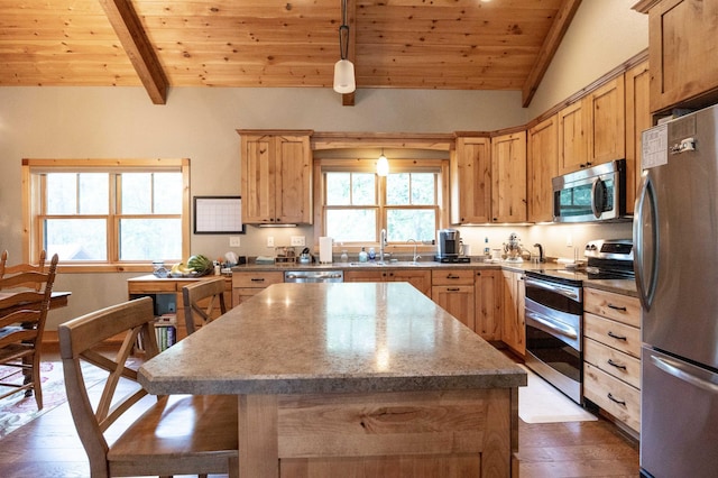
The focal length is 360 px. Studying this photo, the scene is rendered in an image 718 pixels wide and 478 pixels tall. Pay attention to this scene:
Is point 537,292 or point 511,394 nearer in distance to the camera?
point 511,394

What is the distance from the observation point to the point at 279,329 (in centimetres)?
115

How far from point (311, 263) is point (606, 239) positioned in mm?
2840

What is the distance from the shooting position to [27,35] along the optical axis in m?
3.69

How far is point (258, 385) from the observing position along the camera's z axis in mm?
753

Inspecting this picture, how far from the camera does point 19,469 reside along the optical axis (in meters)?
1.89

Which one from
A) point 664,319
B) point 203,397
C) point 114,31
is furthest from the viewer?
point 114,31

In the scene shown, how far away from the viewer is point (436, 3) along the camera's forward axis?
3.47m

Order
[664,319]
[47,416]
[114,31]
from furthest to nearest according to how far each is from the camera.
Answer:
[114,31], [47,416], [664,319]

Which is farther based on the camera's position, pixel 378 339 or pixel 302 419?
pixel 378 339

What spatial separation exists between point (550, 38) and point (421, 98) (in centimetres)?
142

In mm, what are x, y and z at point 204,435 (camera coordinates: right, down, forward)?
(-466, 595, 1085)

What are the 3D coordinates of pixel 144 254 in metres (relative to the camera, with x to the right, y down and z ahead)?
(-2.57, 0.18, 4.29)

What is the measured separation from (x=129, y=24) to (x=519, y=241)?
186 inches

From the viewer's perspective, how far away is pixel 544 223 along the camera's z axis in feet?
12.9

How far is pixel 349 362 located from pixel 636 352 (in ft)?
6.47

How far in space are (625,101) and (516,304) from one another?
184 centimetres

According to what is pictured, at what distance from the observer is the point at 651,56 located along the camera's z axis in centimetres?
190

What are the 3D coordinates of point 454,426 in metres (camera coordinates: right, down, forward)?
(0.21, 0.42, 0.79)

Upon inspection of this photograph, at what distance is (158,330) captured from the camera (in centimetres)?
364

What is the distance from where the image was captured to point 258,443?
0.78m

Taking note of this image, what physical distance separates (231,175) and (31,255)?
8.08 feet

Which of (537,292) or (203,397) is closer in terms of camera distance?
(203,397)
